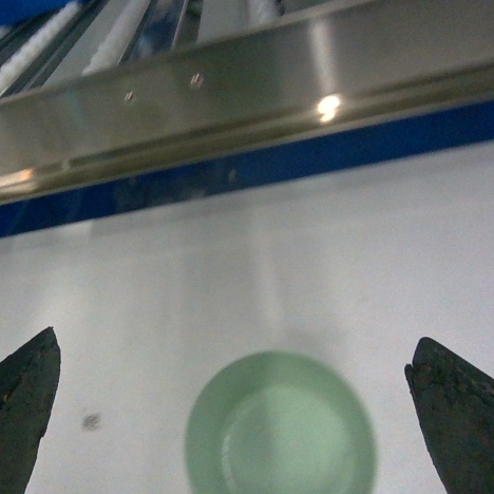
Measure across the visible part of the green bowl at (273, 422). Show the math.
Real size: about 12.4 cm
Edges: (188, 422), (368, 422)
Size in pixels = 368 - 188 = 180 px
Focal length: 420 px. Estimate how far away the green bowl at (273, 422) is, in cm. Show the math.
Distance from the camera = focal length * real size / size in pixels = 420 * 12.4 / 180 = 28.9 cm
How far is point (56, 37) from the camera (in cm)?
65.2
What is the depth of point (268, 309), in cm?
37.9
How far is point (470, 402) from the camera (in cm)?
7.9
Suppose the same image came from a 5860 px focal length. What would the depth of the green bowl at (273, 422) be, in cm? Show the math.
Distance from the camera = focal length * real size / size in pixels = 5860 * 12.4 / 180 = 403.7 cm
